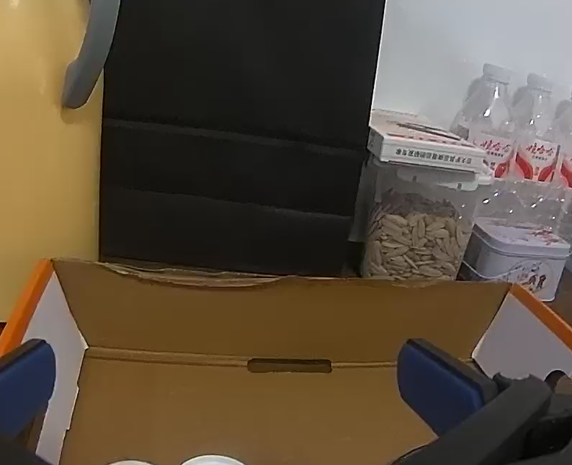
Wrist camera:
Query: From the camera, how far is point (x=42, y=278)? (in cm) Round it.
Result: 29 cm
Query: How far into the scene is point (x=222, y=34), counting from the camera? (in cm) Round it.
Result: 44 cm
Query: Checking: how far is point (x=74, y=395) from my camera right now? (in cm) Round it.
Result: 29 cm
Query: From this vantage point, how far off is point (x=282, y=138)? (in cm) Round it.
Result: 47 cm
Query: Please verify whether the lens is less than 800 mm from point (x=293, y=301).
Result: yes
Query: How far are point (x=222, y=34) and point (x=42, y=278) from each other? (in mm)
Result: 268 mm
